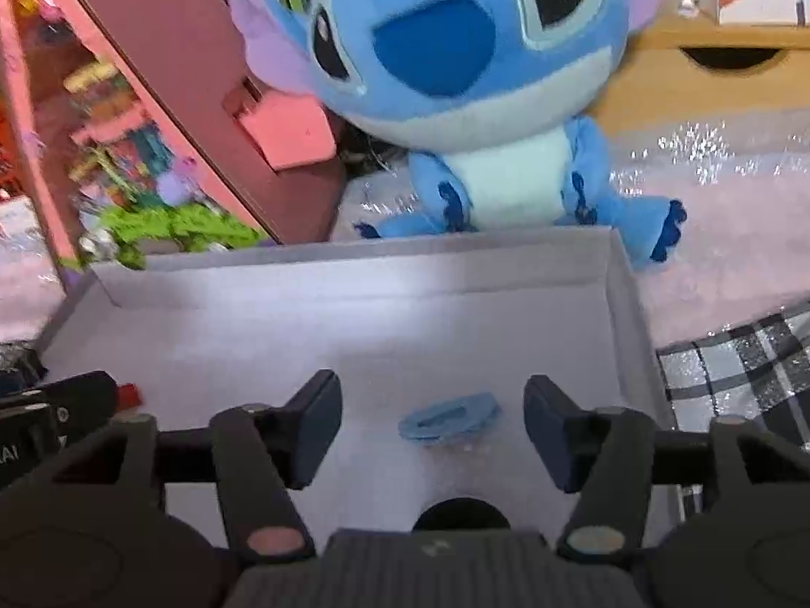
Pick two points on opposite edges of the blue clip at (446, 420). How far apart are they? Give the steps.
Actual size ≈ 3.9 cm
Edge pixels: (399, 433), (499, 407)
Size in the image = √((499 − 399)² + (433 − 407)²) = 103 px
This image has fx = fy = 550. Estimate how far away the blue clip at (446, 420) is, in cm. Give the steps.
Distance from the camera = focal length × actual size ÷ size in the image = 550 × 3.9 ÷ 103 = 20.8 cm
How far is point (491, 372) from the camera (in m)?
0.220
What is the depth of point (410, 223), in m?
0.273
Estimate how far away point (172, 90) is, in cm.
22.8
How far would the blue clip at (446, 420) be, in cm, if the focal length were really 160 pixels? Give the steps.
Distance from the camera = focal length × actual size ÷ size in the image = 160 × 3.9 ÷ 103 = 6.1 cm
